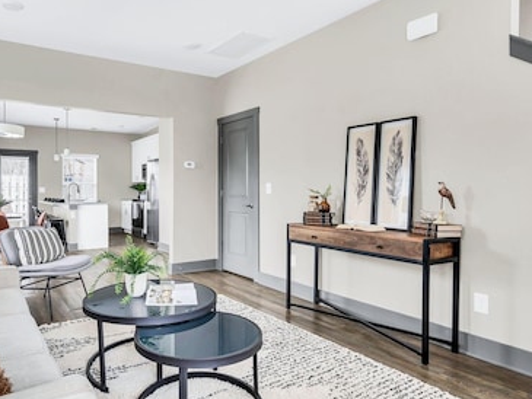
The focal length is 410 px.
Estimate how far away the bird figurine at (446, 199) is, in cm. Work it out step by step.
Edge pixels: (444, 183), (443, 223)
True size ≈ 28.9 cm
Size in the image = √((444 - 443)² + (223 - 183)²) = 40 px
Depth = focal length · true size / size in the image = 410 · 28.9 / 40 = 296.2 cm
